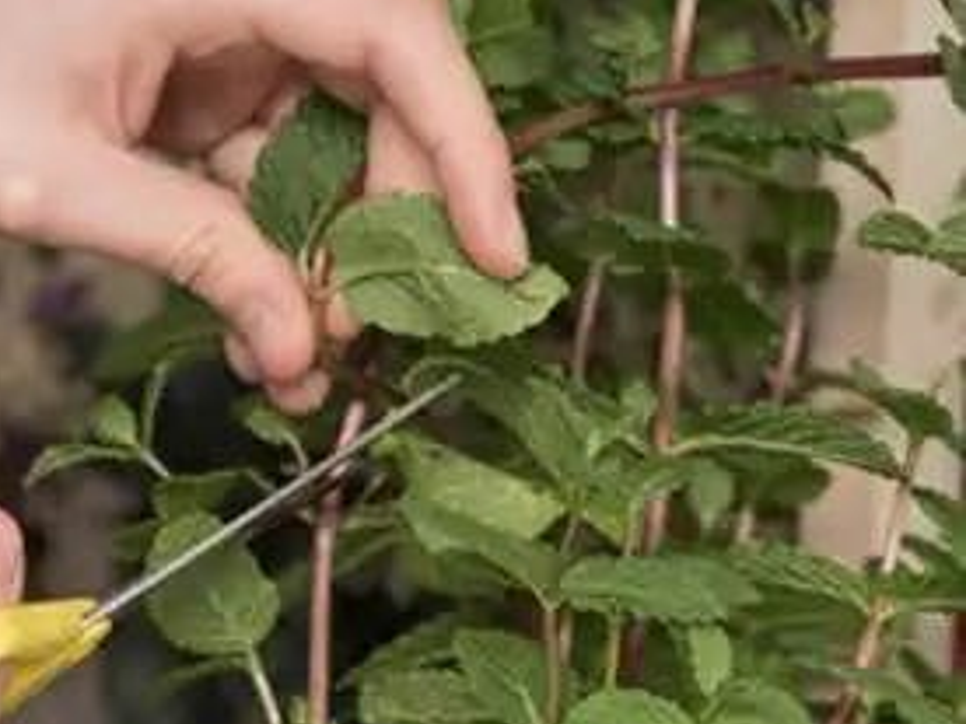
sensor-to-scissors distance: 100 cm.
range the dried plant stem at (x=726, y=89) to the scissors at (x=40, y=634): 18 cm.
